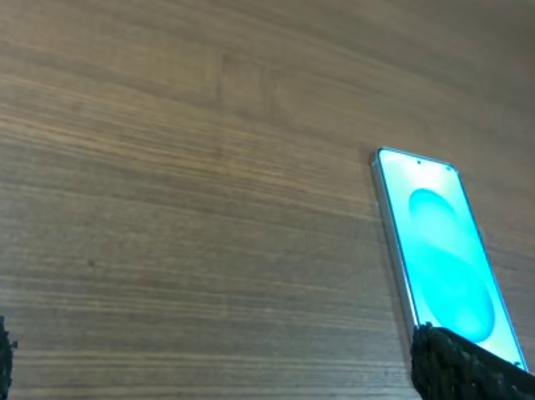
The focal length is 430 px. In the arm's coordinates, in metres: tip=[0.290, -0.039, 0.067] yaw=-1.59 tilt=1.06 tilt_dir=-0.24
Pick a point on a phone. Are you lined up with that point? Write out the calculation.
Phone: at (451, 297)
Spot straight below the gripper: (137, 394)
Error right in the image ≈ 0.170 m
Error up in the image ≈ 0.057 m
Image right, in the arm's axes = (cos(yaw), sin(yaw)) = (cos(-1.59), sin(-1.59)) = (-0.019, -1.000)
Image up, in the arm's axes = (-sin(yaw), cos(yaw)) = (1.000, -0.019)
Move = error right × image right + error up × image up = 0.170 × (-0.019, -1.000) + 0.057 × (1.000, -0.019) = (0.054, -0.171) m
Target = tip + move = (0.290, -0.039) + (0.054, -0.171) = (0.344, -0.210) m
Distance to move = √(0.054² + (-0.171)²) = 0.179 m
Lined up (within 0.02 m)? 0.179 ≥ 0.02, so no
